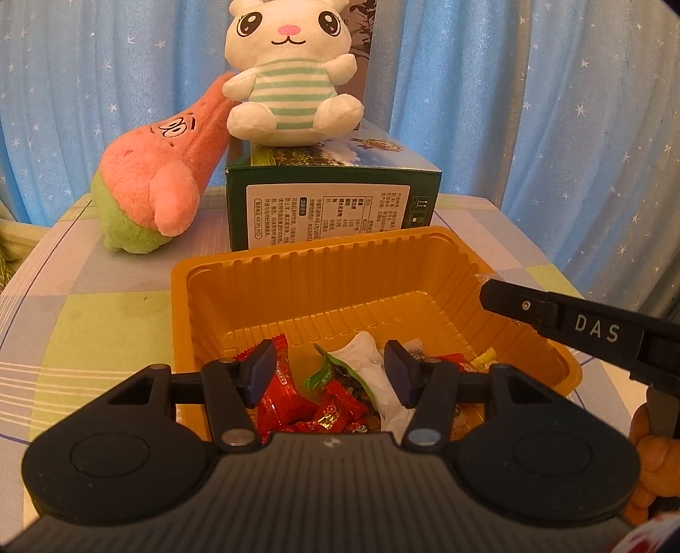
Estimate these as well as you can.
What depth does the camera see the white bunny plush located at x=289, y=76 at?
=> That's 23.8 cm.
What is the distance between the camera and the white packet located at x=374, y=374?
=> Roughly 22.2 cm from the viewpoint.
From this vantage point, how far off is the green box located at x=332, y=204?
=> I'd estimate 28.5 cm.
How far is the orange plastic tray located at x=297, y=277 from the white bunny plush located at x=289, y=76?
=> Around 17.8 cm, point to point.
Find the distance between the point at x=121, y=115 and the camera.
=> 53.3 cm or so.
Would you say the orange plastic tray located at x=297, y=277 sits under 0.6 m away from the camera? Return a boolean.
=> true
